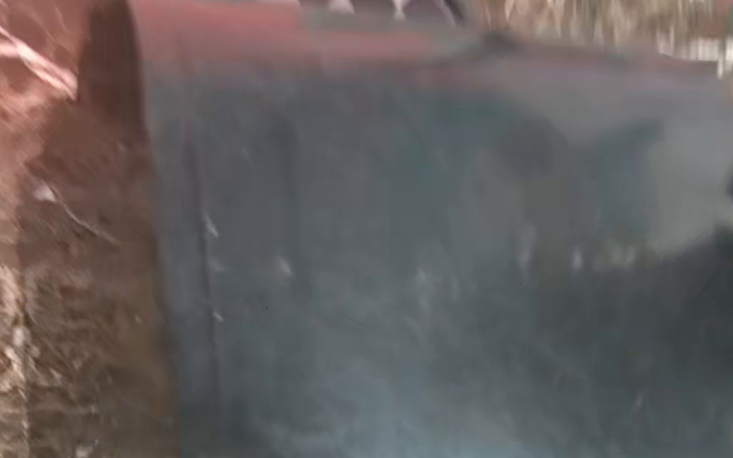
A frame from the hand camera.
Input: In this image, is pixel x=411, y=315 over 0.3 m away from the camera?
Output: No.
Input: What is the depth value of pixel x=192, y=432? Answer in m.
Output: About 0.107 m.
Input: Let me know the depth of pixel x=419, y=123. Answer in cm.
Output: About 15.9 cm.
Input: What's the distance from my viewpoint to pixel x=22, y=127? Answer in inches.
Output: About 10.5 in.
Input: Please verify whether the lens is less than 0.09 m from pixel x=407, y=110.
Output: No.
